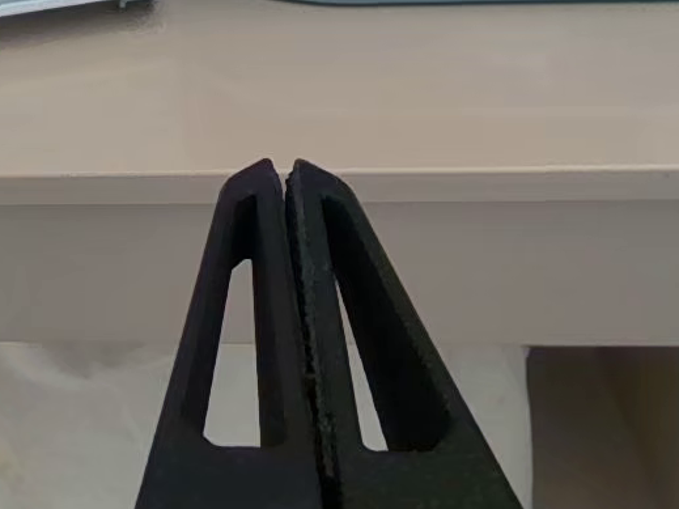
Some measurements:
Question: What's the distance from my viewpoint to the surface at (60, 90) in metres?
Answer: It's roughly 0.340 m from the lens.

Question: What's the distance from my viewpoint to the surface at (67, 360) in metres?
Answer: It's roughly 0.517 m from the lens.

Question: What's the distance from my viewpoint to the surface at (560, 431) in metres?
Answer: It's roughly 0.825 m from the lens.

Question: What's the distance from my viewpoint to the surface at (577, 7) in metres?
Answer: It's roughly 0.406 m from the lens.

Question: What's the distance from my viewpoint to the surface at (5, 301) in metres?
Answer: It's roughly 0.345 m from the lens.

